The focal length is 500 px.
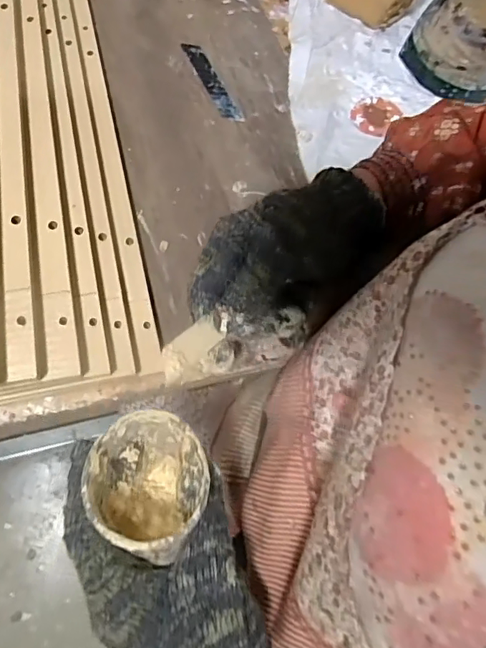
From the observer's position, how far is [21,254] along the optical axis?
0.28 m

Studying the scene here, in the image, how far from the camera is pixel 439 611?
0.676ft

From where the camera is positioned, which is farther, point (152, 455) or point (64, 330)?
point (152, 455)

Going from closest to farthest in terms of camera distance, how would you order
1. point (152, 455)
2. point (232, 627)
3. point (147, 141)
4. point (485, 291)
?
point (485, 291) → point (232, 627) → point (152, 455) → point (147, 141)

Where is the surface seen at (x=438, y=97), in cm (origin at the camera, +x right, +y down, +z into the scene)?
(17.3, -21.5, 46.7)

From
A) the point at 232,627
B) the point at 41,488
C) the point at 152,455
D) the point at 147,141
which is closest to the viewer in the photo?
the point at 232,627

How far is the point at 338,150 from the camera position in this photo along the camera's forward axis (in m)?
0.43

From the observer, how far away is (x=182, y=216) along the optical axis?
1.281ft

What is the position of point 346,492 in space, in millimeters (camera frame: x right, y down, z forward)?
(37, 63, 246)

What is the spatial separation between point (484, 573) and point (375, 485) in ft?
0.14

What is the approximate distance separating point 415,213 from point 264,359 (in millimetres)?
143

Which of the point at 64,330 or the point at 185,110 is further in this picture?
the point at 185,110

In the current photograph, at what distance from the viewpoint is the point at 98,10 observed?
0.41 m

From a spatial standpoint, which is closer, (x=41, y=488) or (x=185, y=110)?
(x=185, y=110)

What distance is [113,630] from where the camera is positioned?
0.903ft

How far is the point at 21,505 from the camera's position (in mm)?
1077

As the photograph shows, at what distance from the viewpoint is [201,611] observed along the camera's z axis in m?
0.28

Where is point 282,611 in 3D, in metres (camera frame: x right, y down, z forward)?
(0.012, 0.141, 0.320)

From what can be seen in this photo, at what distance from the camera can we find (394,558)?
0.720ft

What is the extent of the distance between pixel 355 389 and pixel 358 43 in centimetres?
34.9

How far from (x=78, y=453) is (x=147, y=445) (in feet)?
0.14

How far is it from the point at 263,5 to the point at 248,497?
1.434 ft

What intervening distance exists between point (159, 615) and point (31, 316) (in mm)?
159
